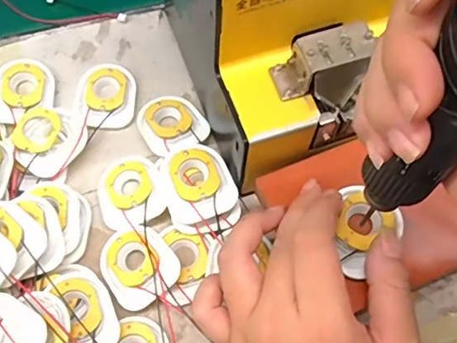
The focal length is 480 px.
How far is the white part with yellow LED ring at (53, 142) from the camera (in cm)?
37.3
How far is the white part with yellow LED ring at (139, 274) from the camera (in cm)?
33.4
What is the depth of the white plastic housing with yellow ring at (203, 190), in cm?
35.1
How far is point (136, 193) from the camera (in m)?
0.351
